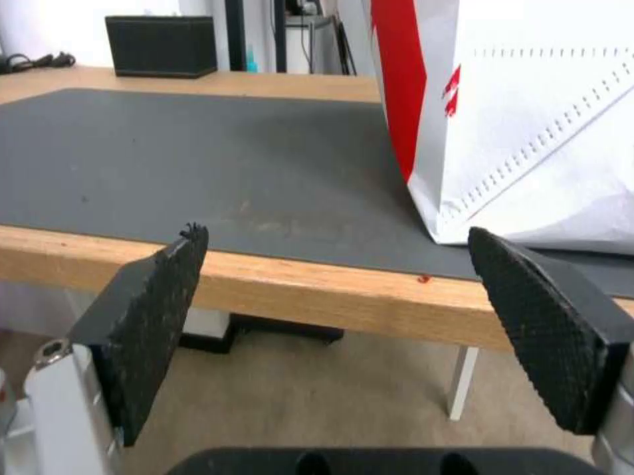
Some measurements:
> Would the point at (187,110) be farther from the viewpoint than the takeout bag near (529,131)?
yes
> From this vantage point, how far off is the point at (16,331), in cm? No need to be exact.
around 131 cm
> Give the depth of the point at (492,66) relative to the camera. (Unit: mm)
around 217 mm
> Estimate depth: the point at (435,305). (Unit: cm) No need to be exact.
around 21 cm
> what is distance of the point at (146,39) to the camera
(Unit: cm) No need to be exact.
around 72 cm
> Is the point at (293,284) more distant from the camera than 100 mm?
yes
